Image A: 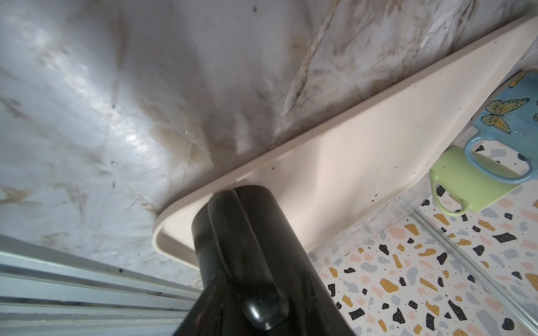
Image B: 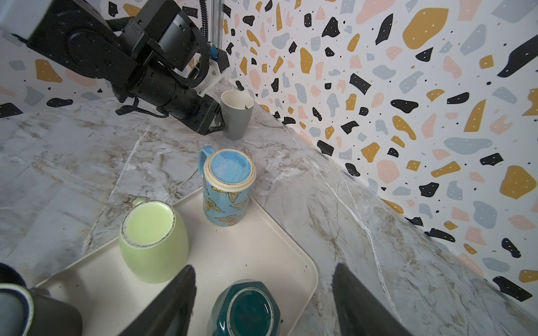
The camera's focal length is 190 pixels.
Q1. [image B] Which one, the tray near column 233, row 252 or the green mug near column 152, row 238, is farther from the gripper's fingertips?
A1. the tray

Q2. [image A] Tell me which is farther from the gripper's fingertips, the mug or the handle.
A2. the mug

